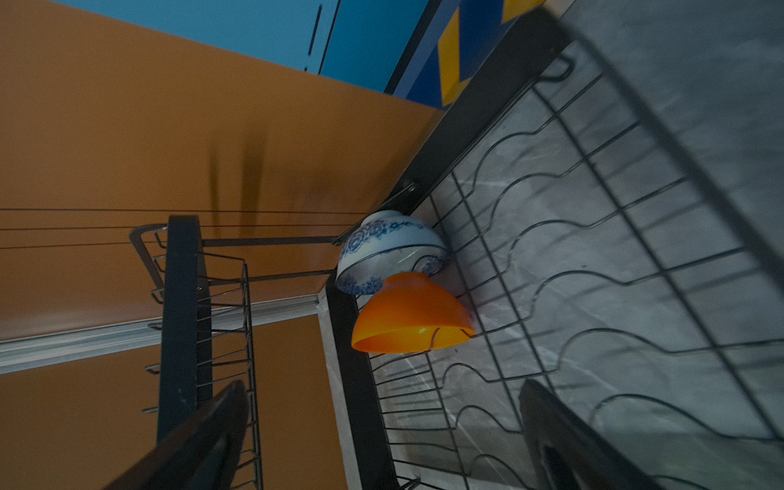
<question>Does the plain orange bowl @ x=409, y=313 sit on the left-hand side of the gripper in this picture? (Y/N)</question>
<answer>N</answer>
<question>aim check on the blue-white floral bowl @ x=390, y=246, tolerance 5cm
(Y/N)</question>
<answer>Y</answer>
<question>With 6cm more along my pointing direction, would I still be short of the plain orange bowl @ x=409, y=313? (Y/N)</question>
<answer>Y</answer>
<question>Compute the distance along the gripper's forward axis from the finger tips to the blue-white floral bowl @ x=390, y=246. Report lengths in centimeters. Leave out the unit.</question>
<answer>13.9</answer>
